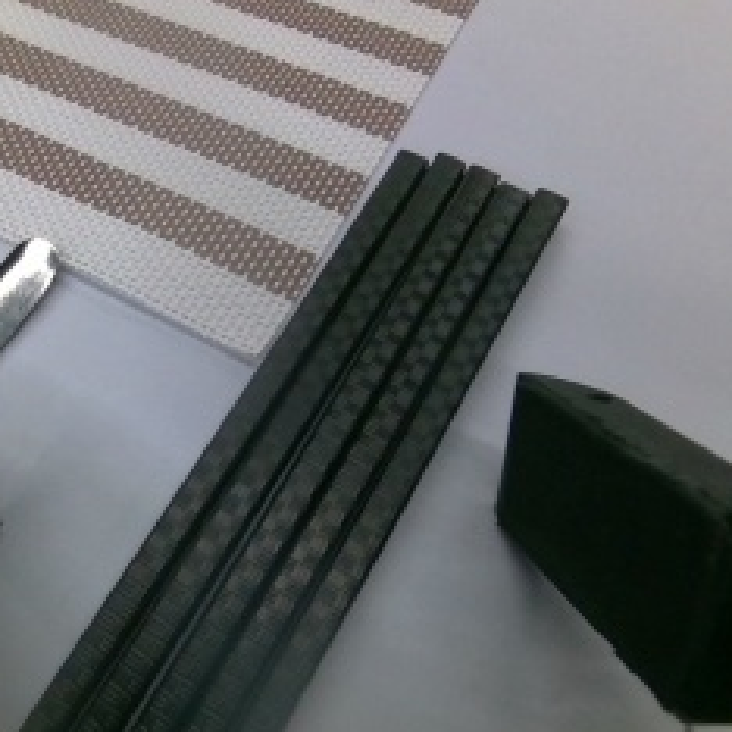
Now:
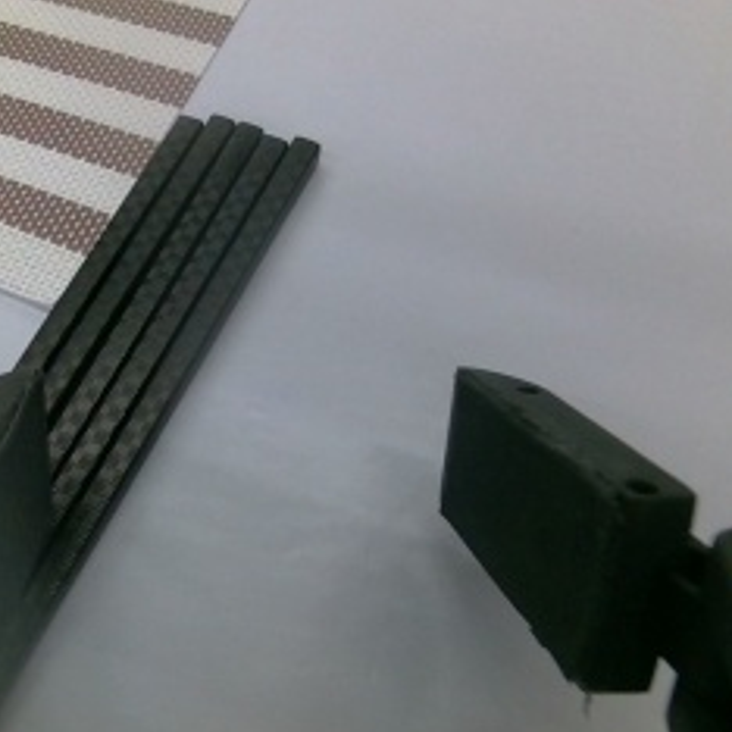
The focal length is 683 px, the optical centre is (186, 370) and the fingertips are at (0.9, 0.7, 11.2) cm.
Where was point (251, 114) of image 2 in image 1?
[481, 157]
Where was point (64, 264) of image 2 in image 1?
[264, 308]
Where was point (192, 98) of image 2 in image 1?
[403, 132]
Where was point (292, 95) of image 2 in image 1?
[524, 140]
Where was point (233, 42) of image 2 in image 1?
[446, 72]
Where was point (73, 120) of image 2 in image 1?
[268, 142]
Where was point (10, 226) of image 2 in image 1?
[200, 257]
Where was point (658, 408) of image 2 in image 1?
out of view
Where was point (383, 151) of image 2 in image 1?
[635, 214]
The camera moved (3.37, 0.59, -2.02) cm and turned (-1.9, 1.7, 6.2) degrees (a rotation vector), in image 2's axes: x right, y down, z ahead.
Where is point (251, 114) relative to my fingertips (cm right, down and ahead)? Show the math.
Match in image 1: (481, 157)
Lens distortion: small
With the camera's turn undone = (481, 157) rotated by (1.9, -1.7, -6.2) degrees = (435, 105)
Parallax in x = 435 - 251 = 184 px
Pixels from centre = 435 - 186 = 249 px
Depth = (focal length * move right - pixels from centre * move ahead) / parallax = (683 * 3.37 - 249 * (-2.02)) / 184 = (2301.71 - (-502.98)) / 184 = 2804.69 / 184 = 15.2 cm
Right of the camera = (x - centre x) * depth / focal length = (251 - 186) * 15.2 / 683 = 1.4 cm
Down from the camera = (y - centre y) * depth / focal length = (114 - 370) * 15.2 / 683 = -5.7 cm
From the fingertips = (right, down, depth) - fingertips = (1.4, -5.7, 15.2) - (0.9, 0.7, 11.2) = (0.5, -6.4, 4.0) cm
Is that point where the fingertips would close? no
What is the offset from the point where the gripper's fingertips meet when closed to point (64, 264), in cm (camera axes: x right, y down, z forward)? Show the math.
Match in image 1: (264, 308)
Lens distortion: small
With the camera's turn undone = (264, 308) rotated by (1.9, -1.7, -6.2) degrees = (235, 278)
Parallax in x = 235 - 64 = 171 px
Pixels from centre = 235 - 186 = 49 px
Depth = (focal length * move right - pixels from centre * move ahead) / parallax = (683 * 3.37 - 49 * (-2.02)) / 171 = (2301.71 - (-98.98)) / 171 = 2400.69 / 171 = 14.0 cm
Right of the camera = (x - centre x) * depth / focal length = (64 - 186) * 14.0 / 683 = -2.5 cm
Down from the camera = (y - centre y) * depth / focal length = (264 - 370) * 14.0 / 683 = -2.2 cm
From the fingertips = (right, down, depth) - fingertips = (-2.5, -2.2, 14.0) - (0.9, 0.7, 11.2) = (-3.4, -2.9, 2.8) cm
Is that point where the fingertips would close? no
